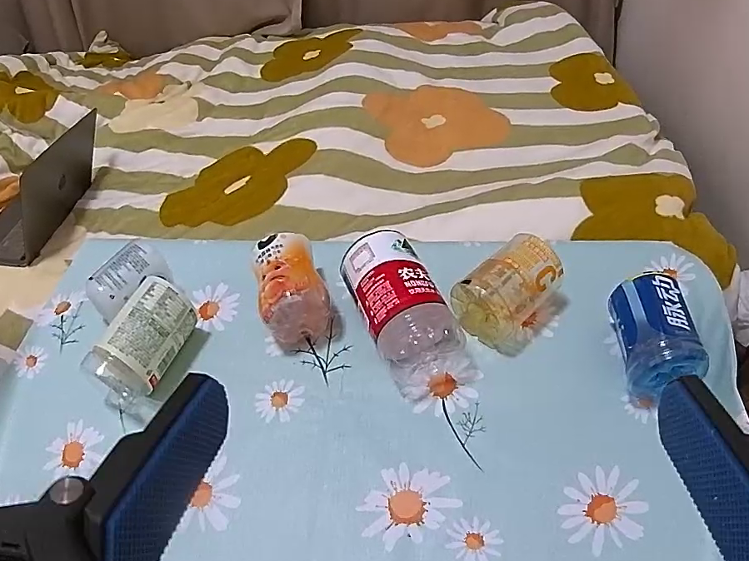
[request] Does the yellow cup at <510, 292> measure more than 2 inches in width? (yes/no)
[reply] Yes
[request] I need the yellow cup at <510, 292> at the open laptop. Do I move it left or right in the picture?
[reply] left
[request] In the wrist camera image, does the white-label cup at <127, 280> need to be moved right or left to be at the yellow cup at <510, 292>?
[reply] right
